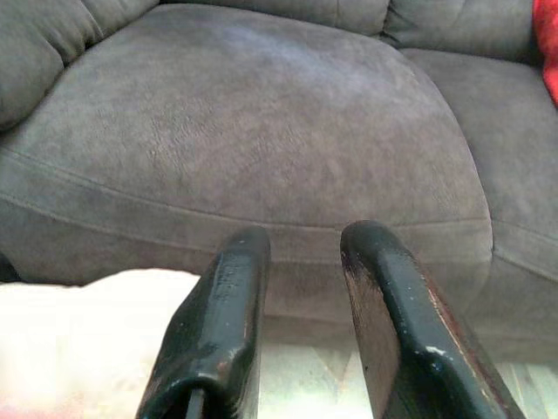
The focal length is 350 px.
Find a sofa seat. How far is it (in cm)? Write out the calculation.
Pixel: (210, 121)
Edges: (12, 128), (483, 192)
Apparent span = sqrt((483 - 12)^2 + (192 - 128)^2) = 475 px
Actual span ≈ 46.8 cm
Distance = focal length * actual span / apparent span = 350 * 46.8 / 475 = 34.5 cm
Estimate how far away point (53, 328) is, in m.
0.309
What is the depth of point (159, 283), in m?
0.328
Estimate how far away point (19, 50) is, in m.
0.294
